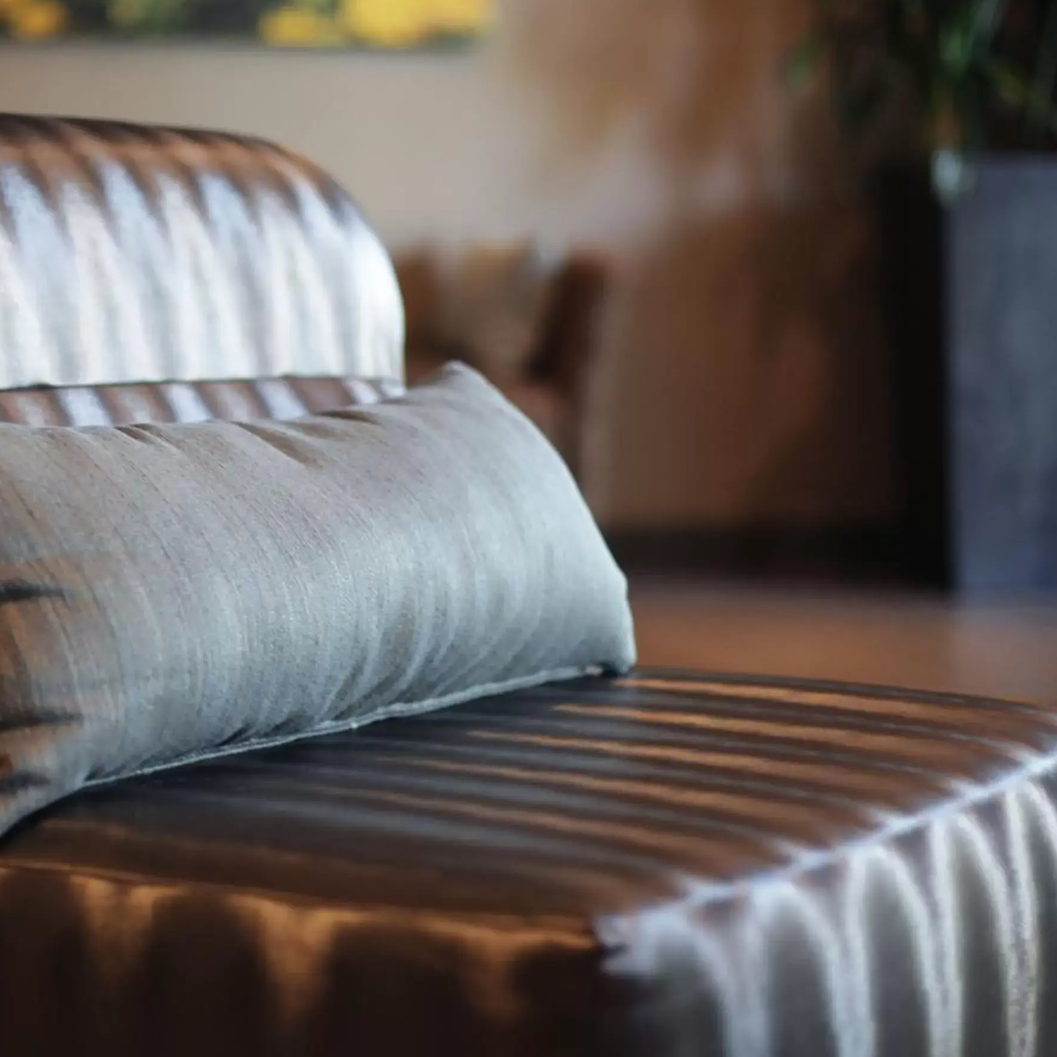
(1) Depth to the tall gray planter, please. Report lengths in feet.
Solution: 16.2 ft
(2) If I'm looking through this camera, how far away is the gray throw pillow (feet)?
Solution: 6.2 ft
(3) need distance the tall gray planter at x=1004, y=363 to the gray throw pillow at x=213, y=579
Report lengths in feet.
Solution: 10.7 ft
